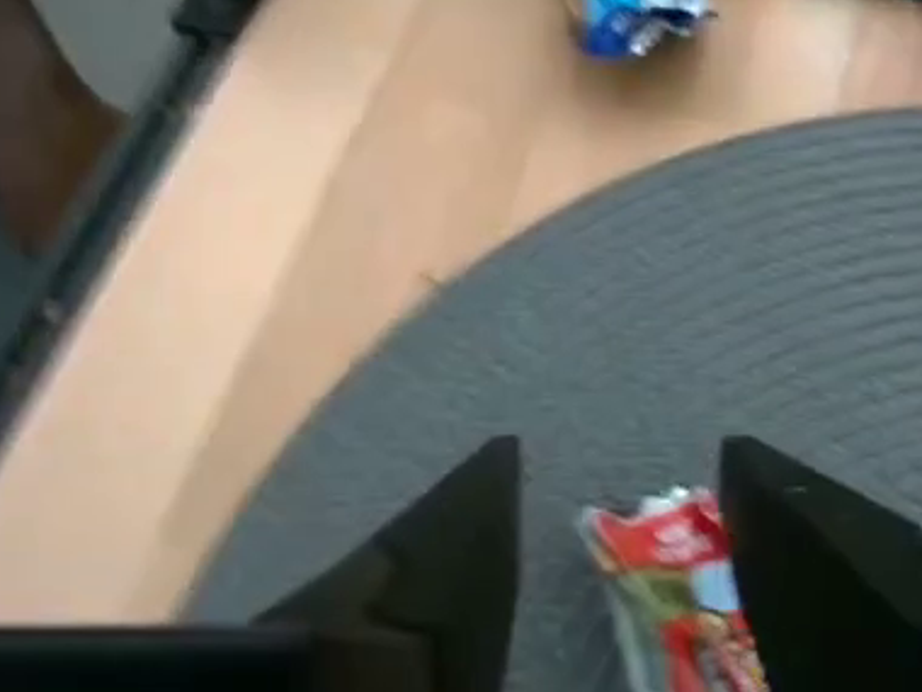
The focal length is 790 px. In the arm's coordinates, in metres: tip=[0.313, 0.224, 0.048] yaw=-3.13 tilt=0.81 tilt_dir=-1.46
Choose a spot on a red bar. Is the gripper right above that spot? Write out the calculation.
Red bar: pixel (683, 608)
Where the gripper would land: (628, 530)
Gap right in the image ≈ 0.010 m
Gap up in the image ≈ -0.014 m
Image right, in the arm's axes = (cos(yaw), sin(yaw)) = (cos(-3.13), sin(-3.13)) = (-1.000, -0.012)
Image up, in the arm's axes = (-sin(yaw), cos(yaw)) = (0.012, -1.000)
Move = gap right · image right + gap up · image up = 0.010 · (-1.000, -0.012) + (-0.014) · (0.012, -1.000) = (-0.010, 0.014) m
New position = tip + move = (0.313, 0.224) + (-0.010, 0.014) = (0.303, 0.238) m
Distance to move = √((-0.010)² + 0.014²) = 0.017 m
Lined up (within 0.02 m)? 0.017 < 0.02, so yes
